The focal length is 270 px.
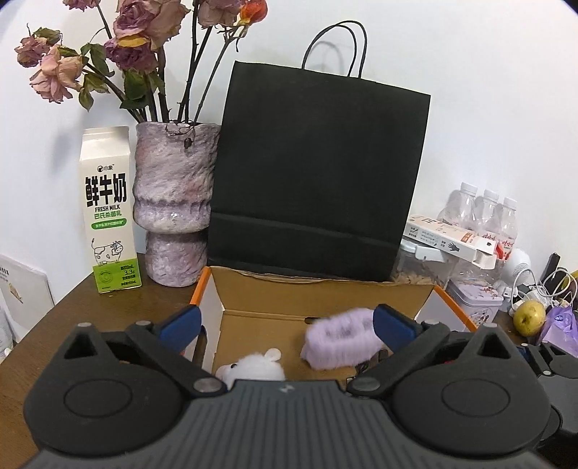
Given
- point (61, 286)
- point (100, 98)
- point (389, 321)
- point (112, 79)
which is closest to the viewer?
point (389, 321)

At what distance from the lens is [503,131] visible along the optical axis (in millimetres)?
364

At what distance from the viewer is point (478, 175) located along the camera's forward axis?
0.40 metres

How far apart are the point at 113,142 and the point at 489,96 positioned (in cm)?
62.5

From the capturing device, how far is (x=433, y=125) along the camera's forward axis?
379 mm

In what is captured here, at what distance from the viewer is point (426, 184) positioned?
418 mm

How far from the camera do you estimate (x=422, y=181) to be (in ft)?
1.37

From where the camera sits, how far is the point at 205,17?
0.19m

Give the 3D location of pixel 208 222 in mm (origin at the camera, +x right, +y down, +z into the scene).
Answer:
(-107, -25, 353)

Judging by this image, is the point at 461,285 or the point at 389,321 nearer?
the point at 389,321

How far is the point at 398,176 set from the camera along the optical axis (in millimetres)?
303

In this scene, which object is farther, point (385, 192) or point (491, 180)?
point (491, 180)

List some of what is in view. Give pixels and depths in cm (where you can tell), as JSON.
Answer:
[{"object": "open cardboard box", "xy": [318, 289], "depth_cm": 33.7}, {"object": "white plush toy", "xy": [253, 366], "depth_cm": 21.4}, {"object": "milk carton", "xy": [108, 209], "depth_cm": 29.3}, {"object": "fluffy lilac band", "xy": [340, 338]}, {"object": "black paper bag", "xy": [318, 173], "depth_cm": 31.5}]

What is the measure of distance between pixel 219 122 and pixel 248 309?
0.961 feet

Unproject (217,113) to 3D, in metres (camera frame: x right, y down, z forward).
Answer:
(-0.112, -0.205, 0.390)

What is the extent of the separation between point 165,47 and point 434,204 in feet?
1.80

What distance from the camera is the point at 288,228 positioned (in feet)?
1.11

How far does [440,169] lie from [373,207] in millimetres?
201
